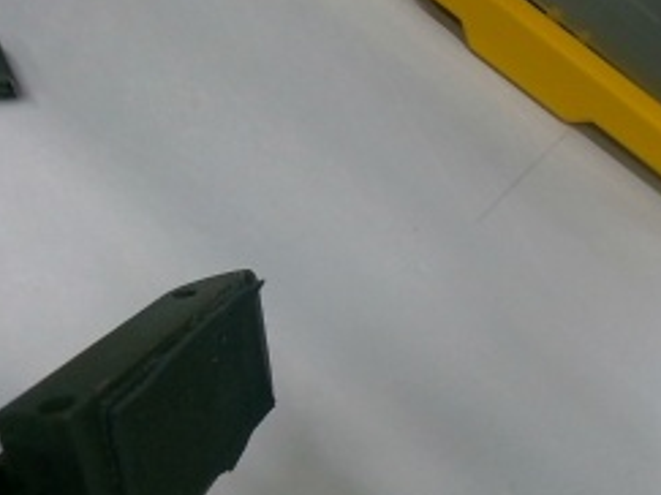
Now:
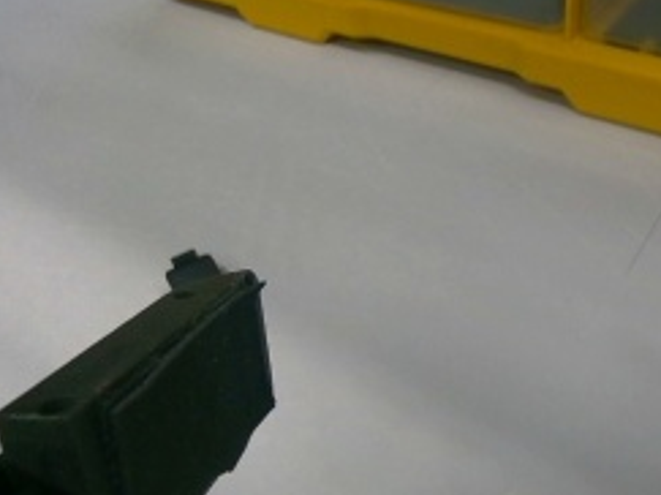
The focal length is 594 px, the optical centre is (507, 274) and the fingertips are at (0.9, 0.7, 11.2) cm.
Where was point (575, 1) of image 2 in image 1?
out of view
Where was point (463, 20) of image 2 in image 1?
out of view
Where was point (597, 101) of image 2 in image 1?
[491, 46]
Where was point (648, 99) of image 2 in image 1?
[539, 64]
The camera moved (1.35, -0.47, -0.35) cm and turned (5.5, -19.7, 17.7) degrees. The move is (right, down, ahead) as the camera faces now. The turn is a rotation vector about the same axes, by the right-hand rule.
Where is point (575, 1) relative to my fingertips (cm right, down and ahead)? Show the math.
In image 1: out of view, so can't triangulate
Depth: about 22.1 cm
Right of the camera = (x - centre x) * depth / focal length = (575 - 507) * 22.1 / 594 = 2.5 cm
Down from the camera = (y - centre y) * depth / focal length = (1 - 274) * 22.1 / 594 = -10.2 cm
From the fingertips = (right, down, depth) - fingertips = (2.5, -10.2, 22.1) - (0.9, 0.7, 11.2) = (1.6, -10.9, 10.9) cm
Between the fingers? no
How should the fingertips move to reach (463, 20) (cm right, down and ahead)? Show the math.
In image 1: out of view, so can't triangulate
Depth: about 25.0 cm
Right of the camera = (x - centre x) * depth / focal length = (463 - 507) * 25.0 / 594 = -1.9 cm
Down from the camera = (y - centre y) * depth / focal length = (20 - 274) * 25.0 / 594 = -10.7 cm
From the fingertips = (right, down, depth) - fingertips = (-1.9, -10.7, 25.0) - (0.9, 0.7, 11.2) = (-2.8, -11.4, 13.8) cm
Between the fingers? no
